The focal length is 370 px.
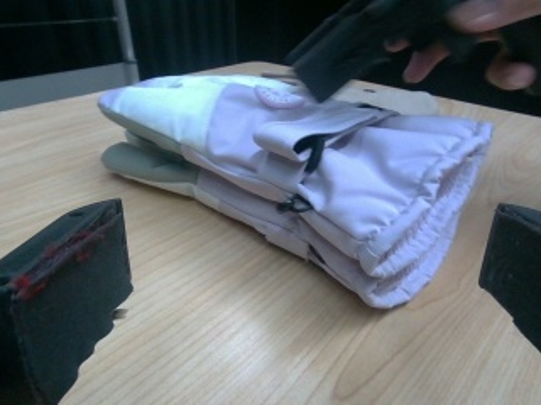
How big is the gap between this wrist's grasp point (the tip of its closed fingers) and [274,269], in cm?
8.8

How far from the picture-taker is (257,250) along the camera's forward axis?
20.9 cm

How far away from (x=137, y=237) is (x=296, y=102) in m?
0.122

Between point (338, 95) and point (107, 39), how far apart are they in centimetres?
81.0

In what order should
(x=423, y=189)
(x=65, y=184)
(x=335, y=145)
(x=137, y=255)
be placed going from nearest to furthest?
(x=423, y=189), (x=335, y=145), (x=137, y=255), (x=65, y=184)

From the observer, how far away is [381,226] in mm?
141

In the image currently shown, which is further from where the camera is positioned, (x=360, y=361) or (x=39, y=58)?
(x=39, y=58)

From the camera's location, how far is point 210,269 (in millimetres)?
196

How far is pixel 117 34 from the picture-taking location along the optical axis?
0.991 meters

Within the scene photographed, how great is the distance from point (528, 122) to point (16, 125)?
0.544 meters

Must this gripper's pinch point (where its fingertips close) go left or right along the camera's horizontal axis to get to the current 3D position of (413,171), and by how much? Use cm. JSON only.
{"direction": "right", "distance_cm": 4.9}

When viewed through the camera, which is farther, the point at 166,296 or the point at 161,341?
the point at 166,296

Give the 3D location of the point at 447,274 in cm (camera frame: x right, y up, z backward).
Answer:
(9.3, -3.8, -19.3)

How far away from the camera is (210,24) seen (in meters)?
1.074

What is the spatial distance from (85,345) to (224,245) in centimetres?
14.3

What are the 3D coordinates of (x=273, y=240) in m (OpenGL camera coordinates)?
(0.001, -0.021, -0.207)

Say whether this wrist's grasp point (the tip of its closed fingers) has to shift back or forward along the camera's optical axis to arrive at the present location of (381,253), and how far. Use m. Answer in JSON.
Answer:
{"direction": "forward", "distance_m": 0.028}

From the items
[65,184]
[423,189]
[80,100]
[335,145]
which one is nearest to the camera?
[423,189]

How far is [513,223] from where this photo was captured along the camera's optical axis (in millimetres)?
82

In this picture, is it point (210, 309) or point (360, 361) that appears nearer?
point (360, 361)

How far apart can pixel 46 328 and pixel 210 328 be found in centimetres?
10.9

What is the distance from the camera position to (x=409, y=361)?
149 mm

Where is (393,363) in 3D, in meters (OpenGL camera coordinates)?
(0.050, -0.066, -0.149)

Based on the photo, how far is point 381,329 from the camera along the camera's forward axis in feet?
0.533

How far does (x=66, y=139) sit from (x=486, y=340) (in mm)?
366

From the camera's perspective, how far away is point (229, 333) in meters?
0.161

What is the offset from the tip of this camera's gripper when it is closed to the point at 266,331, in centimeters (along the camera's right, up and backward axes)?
(-1.2, -4.9, -4.8)
